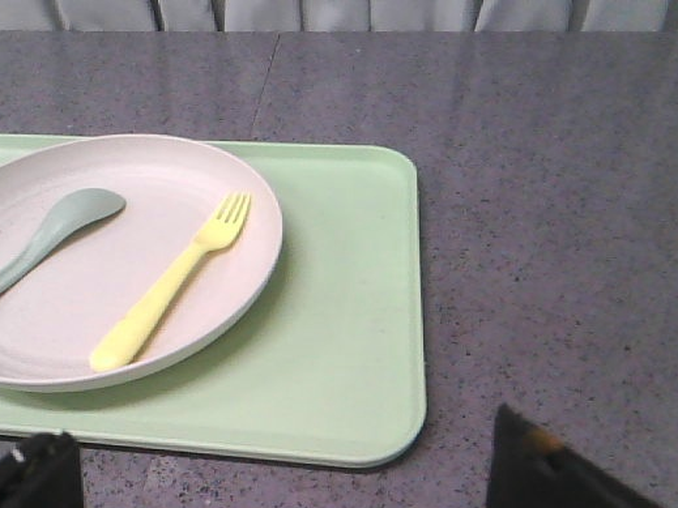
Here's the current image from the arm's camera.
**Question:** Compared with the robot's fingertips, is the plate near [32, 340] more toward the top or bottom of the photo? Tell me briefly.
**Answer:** The plate near [32, 340] is nearer the top of the photo than the robot's fingertips.

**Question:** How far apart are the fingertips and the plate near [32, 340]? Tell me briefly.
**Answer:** Close to 28.4 cm.

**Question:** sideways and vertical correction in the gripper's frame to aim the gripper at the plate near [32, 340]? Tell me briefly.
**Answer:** Go 13.8 cm to the left and 8.0 cm down.

